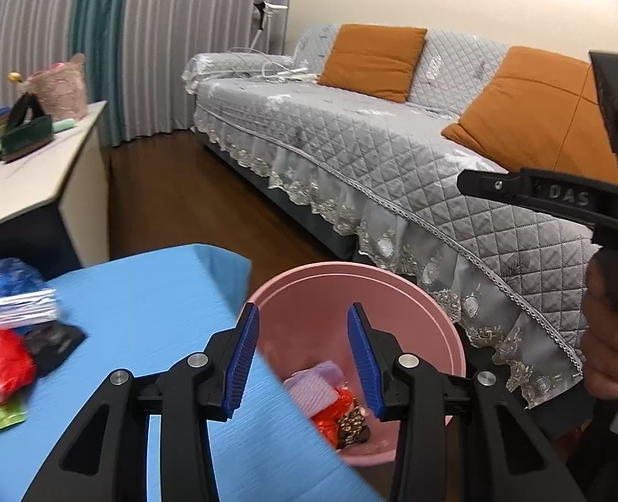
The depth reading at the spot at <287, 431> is 15 centimetres.
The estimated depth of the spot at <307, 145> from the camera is 64 centimetres.
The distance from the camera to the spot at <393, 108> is 75 centimetres.
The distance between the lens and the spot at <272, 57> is 140 centimetres.
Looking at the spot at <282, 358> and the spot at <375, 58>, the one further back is the spot at <375, 58>.
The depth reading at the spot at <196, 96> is 126 centimetres.
